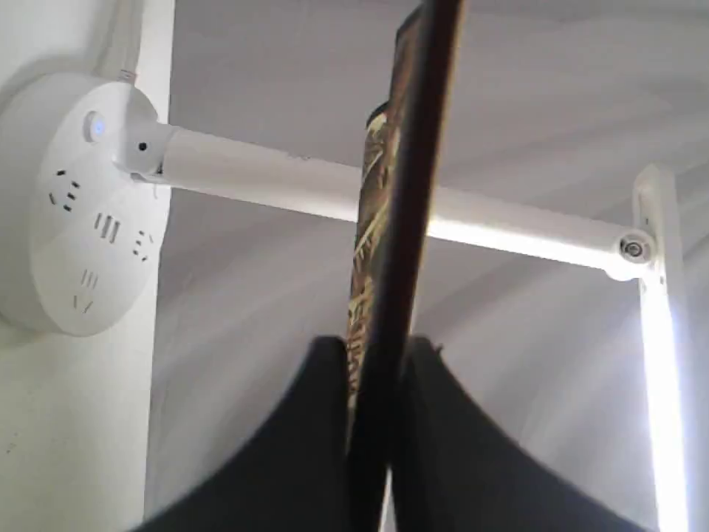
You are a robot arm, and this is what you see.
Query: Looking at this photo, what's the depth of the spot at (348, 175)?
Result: 0.358 m
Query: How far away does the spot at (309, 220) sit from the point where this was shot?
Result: 1.196 m
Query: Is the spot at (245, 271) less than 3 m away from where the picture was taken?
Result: yes
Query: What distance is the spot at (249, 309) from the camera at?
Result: 1.280 m
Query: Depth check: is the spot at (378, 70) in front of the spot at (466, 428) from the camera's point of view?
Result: no
